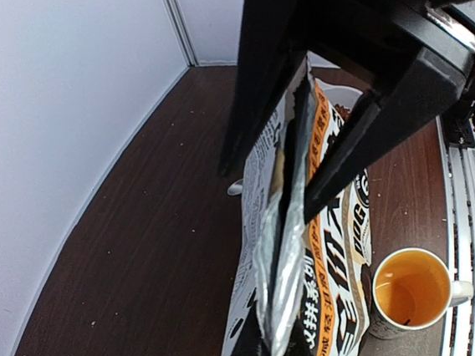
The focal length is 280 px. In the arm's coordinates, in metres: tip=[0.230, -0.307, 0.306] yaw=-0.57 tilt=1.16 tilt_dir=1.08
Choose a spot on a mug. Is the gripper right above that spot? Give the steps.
Mug: at (415, 292)
Spot straight below the gripper: (272, 313)
Gap right in the picture ~ 0.147 m
Gap up in the picture ~ 0.064 m
Picture right, in the arm's axes = (cos(yaw), sin(yaw)) = (cos(-0.57), sin(-0.57)) = (0.842, -0.540)
Picture up, in the arm's axes = (-sin(yaw), cos(yaw)) = (0.540, 0.842)
Move = gap right * picture right + gap up * picture up = 0.147 * (0.842, -0.540) + 0.064 * (0.540, 0.842) = (0.158, -0.025) m
Target = tip + move = (0.230, -0.307) + (0.158, -0.025) = (0.388, -0.332) m
Distance to move = sqrt(0.158**2 + (-0.025)**2) = 0.160 m
Lined up (within 0.02 m)? 0.160 >= 0.02, so no
